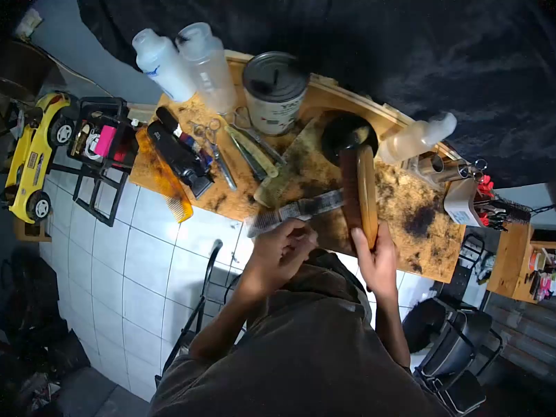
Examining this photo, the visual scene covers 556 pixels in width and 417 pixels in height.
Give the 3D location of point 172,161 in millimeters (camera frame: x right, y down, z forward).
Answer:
(-183, -82, 330)

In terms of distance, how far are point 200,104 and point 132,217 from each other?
125.2 centimetres

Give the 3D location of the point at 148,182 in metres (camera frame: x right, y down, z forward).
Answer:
(-0.259, -0.053, 0.368)

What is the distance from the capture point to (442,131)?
0.21 metres

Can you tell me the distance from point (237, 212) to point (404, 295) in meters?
1.48

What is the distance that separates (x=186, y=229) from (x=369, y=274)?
49.32 inches

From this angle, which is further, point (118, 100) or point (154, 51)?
point (118, 100)

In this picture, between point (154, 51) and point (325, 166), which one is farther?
point (325, 166)

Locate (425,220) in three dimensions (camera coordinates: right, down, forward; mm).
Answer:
(320, 24, 382)

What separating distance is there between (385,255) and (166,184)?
395 mm

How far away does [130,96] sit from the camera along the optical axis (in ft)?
2.03

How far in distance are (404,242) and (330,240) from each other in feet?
0.55

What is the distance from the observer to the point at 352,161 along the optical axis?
0.26 meters

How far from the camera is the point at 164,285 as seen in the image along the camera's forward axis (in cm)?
124.2

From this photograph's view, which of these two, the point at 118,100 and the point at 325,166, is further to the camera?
the point at 118,100

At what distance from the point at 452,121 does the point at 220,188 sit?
0.39 metres

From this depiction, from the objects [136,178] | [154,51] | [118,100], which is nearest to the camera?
[154,51]

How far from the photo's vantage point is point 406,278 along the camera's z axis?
1241mm

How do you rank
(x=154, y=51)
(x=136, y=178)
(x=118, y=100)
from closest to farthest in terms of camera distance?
(x=154, y=51)
(x=136, y=178)
(x=118, y=100)

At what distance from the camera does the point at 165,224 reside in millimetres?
1263

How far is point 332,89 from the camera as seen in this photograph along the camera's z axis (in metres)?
0.32

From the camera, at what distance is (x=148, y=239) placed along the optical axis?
124.8 centimetres

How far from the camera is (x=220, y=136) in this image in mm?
375
